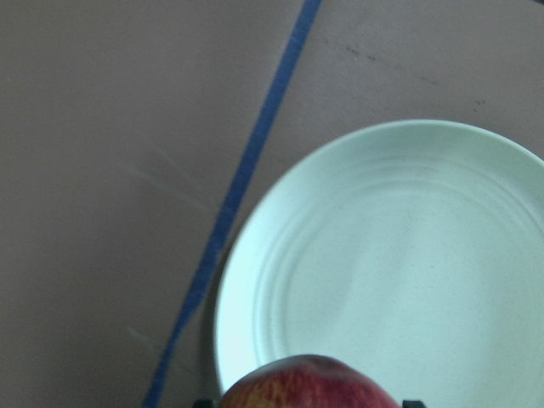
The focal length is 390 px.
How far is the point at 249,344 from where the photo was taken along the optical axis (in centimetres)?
22.0

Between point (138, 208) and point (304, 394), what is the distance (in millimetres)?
154

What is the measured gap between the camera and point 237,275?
8.38 inches

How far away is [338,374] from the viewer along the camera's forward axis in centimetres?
13.8

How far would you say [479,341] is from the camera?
0.240 meters

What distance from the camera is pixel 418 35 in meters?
0.256

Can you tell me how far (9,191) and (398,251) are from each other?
235mm

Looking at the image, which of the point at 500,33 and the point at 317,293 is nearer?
the point at 317,293

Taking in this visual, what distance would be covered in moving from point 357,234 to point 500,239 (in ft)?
0.297

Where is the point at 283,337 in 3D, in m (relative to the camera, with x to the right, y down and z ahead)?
(0.006, 0.078, 0.230)

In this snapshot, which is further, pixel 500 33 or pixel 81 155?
pixel 500 33

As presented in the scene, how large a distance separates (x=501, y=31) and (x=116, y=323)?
0.308 m

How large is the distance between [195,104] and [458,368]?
227 millimetres

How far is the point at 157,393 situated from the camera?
23.1 centimetres

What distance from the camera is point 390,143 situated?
0.748 feet

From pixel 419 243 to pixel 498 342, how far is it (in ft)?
0.255

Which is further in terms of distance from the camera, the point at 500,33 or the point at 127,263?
the point at 500,33

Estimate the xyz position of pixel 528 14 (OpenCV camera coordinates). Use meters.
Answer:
(0.172, -0.127, 0.263)

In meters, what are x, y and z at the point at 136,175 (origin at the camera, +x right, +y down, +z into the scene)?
(-0.082, -0.016, 0.237)

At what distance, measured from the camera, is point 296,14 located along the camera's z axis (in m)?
0.250

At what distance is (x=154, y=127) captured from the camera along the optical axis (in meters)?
0.239
